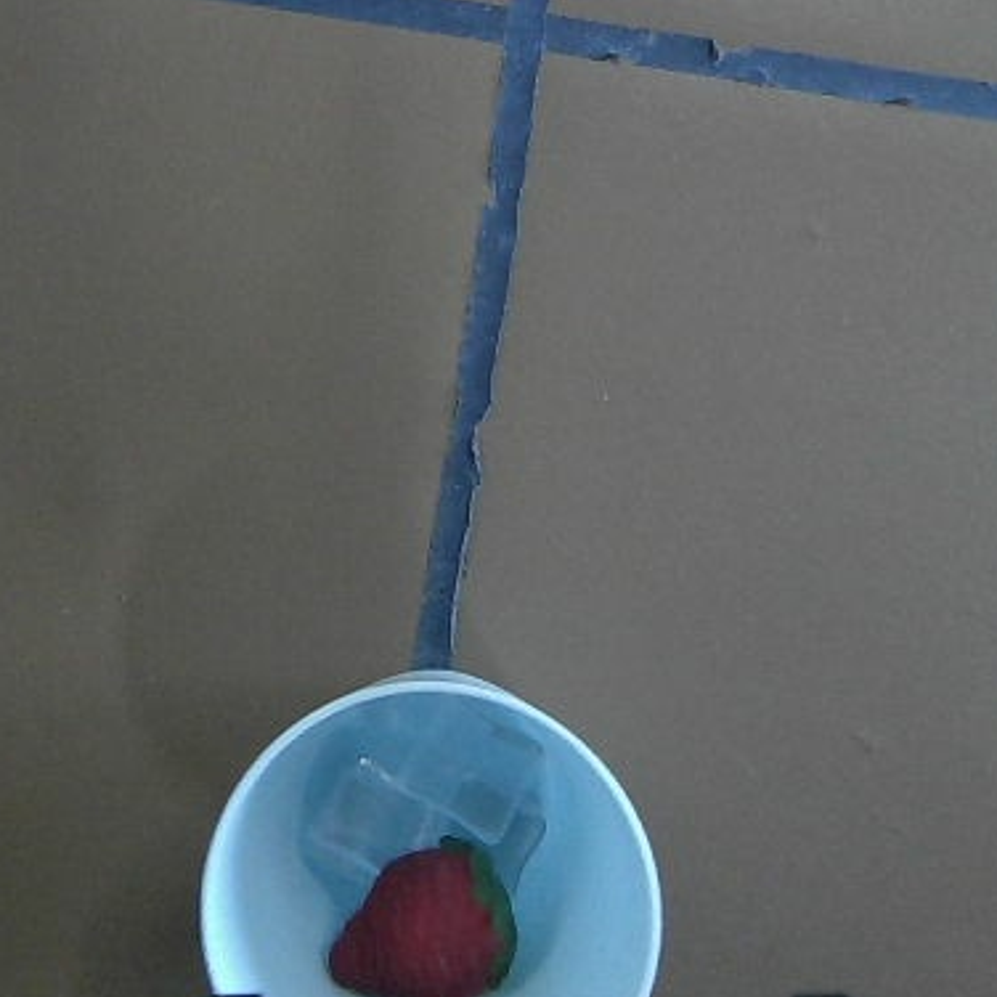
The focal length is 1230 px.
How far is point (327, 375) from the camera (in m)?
0.301
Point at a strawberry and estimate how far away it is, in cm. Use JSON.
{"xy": [428, 926], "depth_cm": 25.8}
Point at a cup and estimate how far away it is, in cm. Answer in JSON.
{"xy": [239, 886], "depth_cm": 23.4}
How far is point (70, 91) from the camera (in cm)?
30.5
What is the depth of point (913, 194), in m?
0.313
